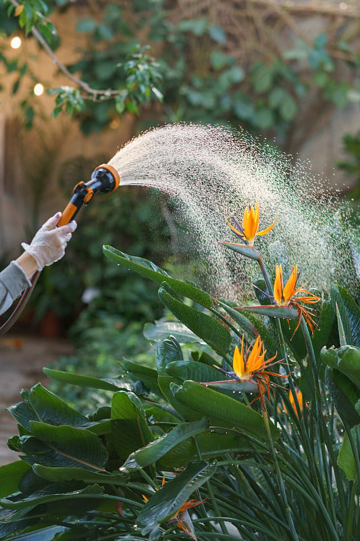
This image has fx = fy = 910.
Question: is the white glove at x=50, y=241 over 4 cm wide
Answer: Yes.

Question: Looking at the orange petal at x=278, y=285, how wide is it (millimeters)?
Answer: 18 mm.

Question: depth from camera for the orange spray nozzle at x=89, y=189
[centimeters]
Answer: 227.4 cm.

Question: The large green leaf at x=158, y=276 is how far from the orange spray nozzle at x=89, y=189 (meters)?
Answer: 0.339 m.

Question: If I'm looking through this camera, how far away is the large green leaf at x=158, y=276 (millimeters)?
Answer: 2081 mm.

